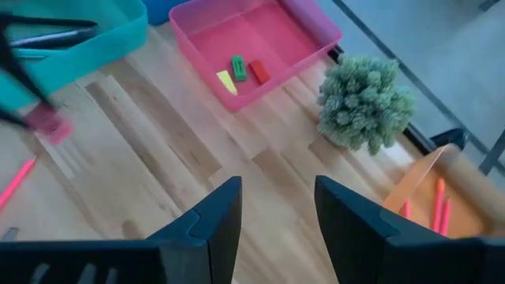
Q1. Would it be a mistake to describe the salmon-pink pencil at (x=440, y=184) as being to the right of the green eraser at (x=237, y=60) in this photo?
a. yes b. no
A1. b

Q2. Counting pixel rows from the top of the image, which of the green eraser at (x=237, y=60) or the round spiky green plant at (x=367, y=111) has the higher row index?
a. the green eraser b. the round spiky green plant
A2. b

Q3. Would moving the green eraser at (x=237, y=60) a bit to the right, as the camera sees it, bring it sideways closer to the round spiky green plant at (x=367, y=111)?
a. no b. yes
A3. b

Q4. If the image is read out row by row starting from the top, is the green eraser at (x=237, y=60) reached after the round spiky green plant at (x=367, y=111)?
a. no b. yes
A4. a

